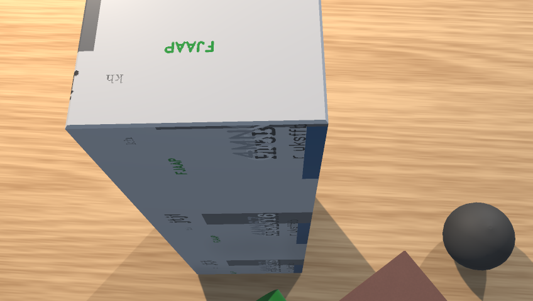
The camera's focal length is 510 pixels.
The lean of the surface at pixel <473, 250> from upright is 42 deg.
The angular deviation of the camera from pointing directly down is 23 deg.
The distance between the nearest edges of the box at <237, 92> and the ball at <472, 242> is 9.1 centimetres.
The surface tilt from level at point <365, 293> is 0 deg.
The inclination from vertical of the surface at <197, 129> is 1 deg.
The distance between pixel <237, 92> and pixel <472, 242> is 22.7 centimetres.
